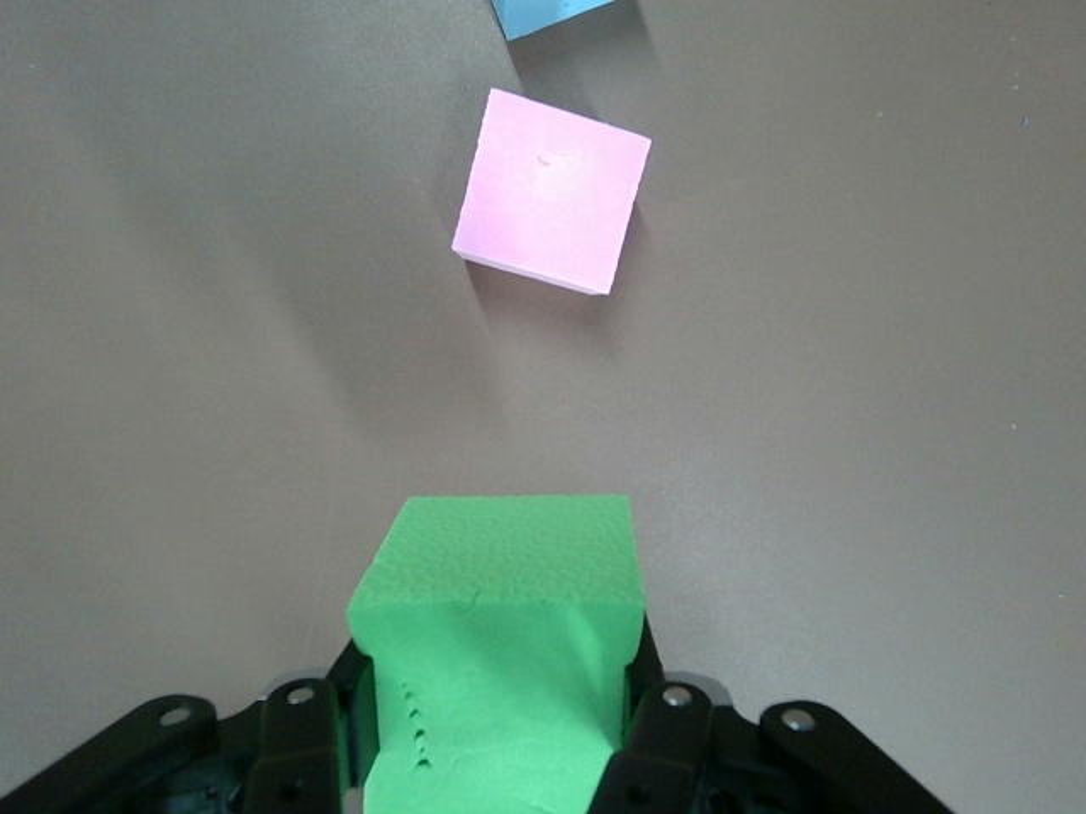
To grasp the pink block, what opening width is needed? 0.06m
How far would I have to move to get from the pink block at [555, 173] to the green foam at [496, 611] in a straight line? 0.18m
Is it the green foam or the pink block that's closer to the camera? The green foam
